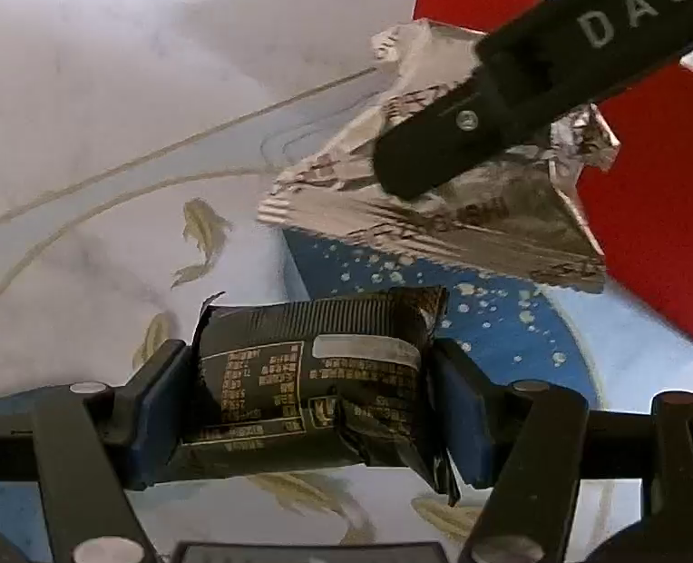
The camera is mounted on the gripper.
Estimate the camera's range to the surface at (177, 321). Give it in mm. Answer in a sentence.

The surface at (177, 321) has a depth from the camera of 273 millimetres.

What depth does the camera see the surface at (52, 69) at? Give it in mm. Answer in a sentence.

Relative to the camera, the surface at (52, 69) sits at a depth of 376 millimetres.

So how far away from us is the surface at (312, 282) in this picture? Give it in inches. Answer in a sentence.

The camera is separated from the surface at (312, 282) by 11.3 inches.

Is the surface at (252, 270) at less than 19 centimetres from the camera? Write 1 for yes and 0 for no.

0

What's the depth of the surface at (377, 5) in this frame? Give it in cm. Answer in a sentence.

The surface at (377, 5) has a depth from the camera of 50.1 centimetres.

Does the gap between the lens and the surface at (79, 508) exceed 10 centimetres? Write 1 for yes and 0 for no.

0

